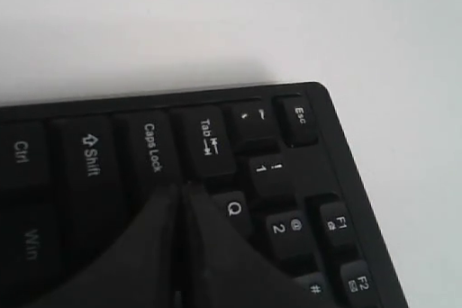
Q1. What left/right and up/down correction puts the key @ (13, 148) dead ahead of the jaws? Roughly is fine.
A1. To aim the arm at the key @ (13, 148), jog it 2 inches to the left and 1 inch up.

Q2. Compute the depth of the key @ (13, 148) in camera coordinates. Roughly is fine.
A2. Looking through the camera, the key @ (13, 148) is about 5 inches away.

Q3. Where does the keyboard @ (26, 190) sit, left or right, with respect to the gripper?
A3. Relative to my fingers, the keyboard @ (26, 190) is on my left.

